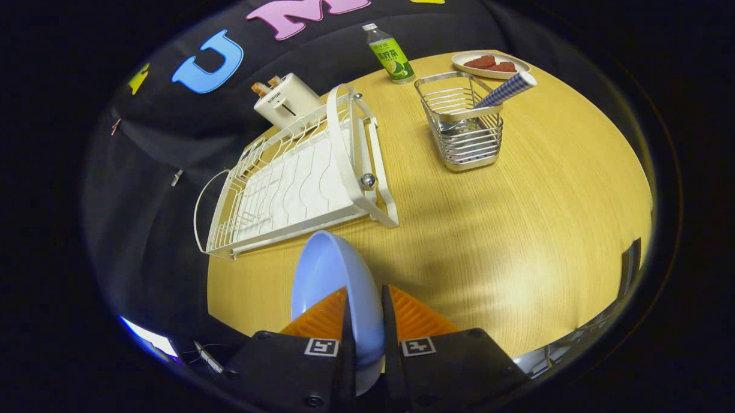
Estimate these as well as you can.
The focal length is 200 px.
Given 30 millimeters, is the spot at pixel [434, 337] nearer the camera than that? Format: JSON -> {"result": false}
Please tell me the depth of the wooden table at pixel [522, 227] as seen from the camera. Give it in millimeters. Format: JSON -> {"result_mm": 146}
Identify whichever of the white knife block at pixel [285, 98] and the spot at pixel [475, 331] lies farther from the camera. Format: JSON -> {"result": "white knife block at pixel [285, 98]"}
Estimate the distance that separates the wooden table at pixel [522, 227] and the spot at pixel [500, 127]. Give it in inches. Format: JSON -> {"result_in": 4.4}
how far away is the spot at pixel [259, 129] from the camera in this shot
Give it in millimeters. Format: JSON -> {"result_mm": 670}
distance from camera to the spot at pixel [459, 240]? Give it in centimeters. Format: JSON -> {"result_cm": 17.5}
